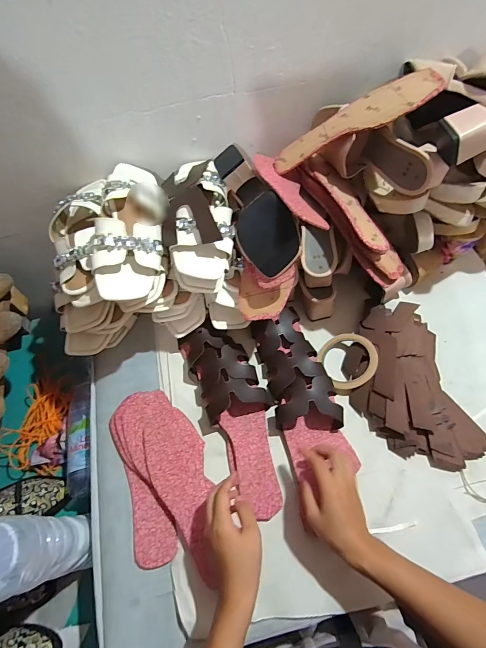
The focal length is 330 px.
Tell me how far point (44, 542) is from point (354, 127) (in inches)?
27.34

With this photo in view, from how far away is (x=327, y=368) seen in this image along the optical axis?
1.962 feet

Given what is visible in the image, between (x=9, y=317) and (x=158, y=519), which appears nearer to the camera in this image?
(x=158, y=519)

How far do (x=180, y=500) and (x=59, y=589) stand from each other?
0.32 metres

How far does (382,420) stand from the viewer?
51.2 cm

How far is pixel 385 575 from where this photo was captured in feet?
1.18

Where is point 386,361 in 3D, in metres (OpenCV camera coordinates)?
(0.233, 0.060, 0.539)

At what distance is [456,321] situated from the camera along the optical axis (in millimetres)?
609

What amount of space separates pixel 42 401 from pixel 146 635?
18.47 inches

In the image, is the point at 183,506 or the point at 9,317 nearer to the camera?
the point at 183,506

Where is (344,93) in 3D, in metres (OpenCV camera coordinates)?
(0.172, -0.389, 0.561)

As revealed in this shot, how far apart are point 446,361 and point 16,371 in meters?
0.89

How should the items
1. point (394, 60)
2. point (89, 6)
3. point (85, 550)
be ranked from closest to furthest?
point (89, 6) < point (85, 550) < point (394, 60)

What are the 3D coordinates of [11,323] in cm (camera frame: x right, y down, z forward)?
(-39.4, 0.0, 56.7)

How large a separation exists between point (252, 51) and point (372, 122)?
20.5 centimetres

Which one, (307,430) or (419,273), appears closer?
(307,430)

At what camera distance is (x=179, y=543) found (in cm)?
46.4

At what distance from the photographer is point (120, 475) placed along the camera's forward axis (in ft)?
1.69

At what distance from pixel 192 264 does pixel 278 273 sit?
127 millimetres

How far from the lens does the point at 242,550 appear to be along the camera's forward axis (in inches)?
14.69

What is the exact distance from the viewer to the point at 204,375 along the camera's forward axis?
1.807 ft

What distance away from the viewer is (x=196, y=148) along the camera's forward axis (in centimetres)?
59.3

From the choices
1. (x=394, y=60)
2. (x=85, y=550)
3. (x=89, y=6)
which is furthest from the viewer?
(x=394, y=60)
